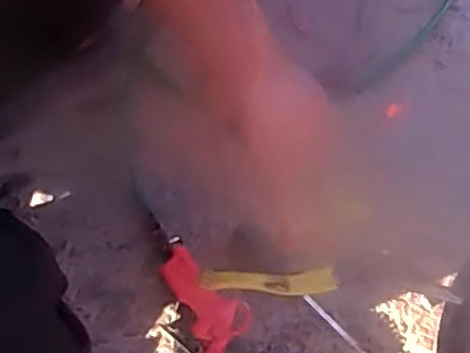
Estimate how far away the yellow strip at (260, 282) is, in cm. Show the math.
Opposite edges: (202, 285), (337, 281)
Actual size ≈ 9.5 cm
Size in the image = √((337 − 202)² + (285 − 281)²) = 135 px
Focal length ≈ 610 px
Depth = focal length × actual size / size in the image = 610 × 9.5 / 135 = 42.9 cm
